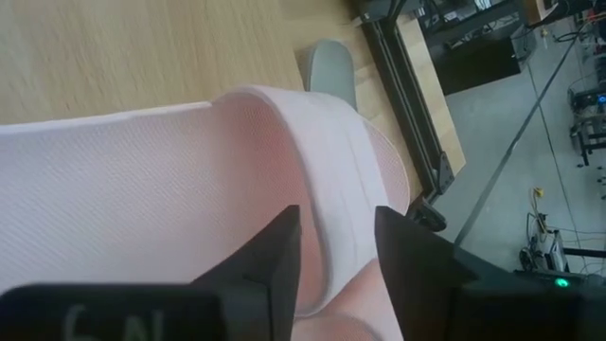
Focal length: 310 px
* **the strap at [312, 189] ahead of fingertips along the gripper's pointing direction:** 0.007 m
